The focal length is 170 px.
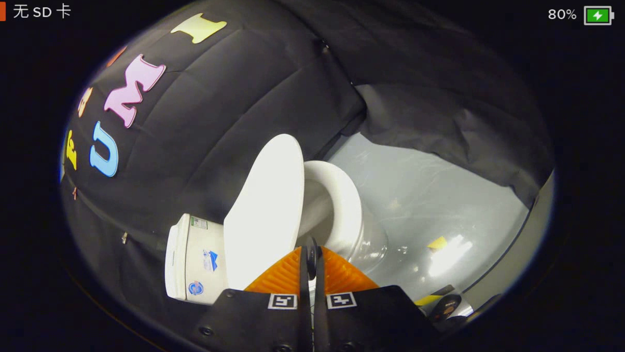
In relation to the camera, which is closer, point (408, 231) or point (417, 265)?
point (417, 265)

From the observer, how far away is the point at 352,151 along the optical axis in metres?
1.12

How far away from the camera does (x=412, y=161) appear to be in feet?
2.68

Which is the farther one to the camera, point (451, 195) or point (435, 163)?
point (435, 163)

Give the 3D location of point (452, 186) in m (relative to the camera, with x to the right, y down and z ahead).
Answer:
(0.698, 0.054, 0.606)

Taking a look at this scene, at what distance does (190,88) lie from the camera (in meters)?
0.46

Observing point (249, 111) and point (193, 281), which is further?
point (249, 111)

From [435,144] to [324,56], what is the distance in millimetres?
777

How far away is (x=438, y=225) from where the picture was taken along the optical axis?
55.6 centimetres

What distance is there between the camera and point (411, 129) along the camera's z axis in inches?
30.65

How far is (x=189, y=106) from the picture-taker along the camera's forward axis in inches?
20.21

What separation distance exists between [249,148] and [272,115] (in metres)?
0.22

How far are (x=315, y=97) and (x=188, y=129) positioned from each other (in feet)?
2.14

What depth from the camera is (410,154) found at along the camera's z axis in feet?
2.77

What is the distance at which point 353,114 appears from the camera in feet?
3.23

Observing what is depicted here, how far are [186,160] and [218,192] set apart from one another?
30.6cm

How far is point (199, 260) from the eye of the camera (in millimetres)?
345

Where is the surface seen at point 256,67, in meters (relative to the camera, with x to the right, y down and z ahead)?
(-0.242, -0.543, 0.545)

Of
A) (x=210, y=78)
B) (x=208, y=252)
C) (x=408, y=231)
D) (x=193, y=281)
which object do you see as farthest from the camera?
(x=408, y=231)

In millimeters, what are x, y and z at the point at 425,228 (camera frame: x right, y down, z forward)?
(506, 268, 585)

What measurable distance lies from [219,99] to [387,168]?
955 mm

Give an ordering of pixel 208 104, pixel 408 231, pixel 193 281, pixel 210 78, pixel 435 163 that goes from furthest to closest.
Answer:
pixel 435 163 > pixel 408 231 > pixel 208 104 > pixel 210 78 > pixel 193 281

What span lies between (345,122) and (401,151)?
404 mm
